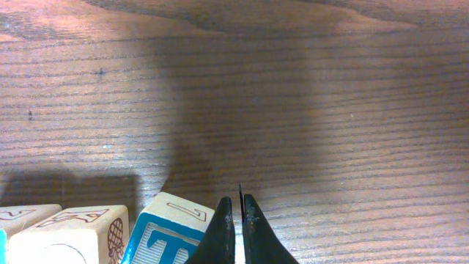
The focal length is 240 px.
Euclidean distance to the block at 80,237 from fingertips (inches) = 2.2
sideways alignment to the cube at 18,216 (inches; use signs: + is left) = 3.4
